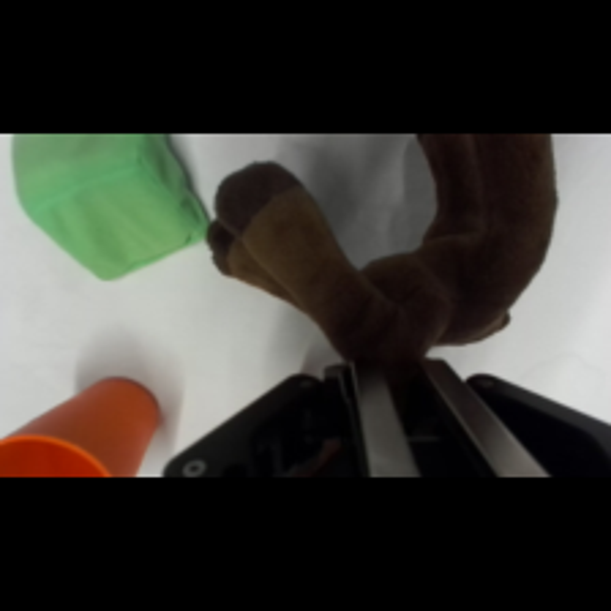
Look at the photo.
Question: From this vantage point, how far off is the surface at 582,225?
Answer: 8.5 inches.

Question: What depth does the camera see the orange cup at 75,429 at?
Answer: The orange cup at 75,429 sits about 7.1 inches away.

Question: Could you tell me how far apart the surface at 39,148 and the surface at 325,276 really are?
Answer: Around 6.2 inches, point to point.

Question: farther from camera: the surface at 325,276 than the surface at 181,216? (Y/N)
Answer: N

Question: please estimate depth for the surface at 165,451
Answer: 10.1 inches from the camera.

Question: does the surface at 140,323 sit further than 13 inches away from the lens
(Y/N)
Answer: N

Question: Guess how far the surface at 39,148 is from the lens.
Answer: It's 6.3 inches away.

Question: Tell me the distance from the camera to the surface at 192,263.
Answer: Maybe 8.5 inches.

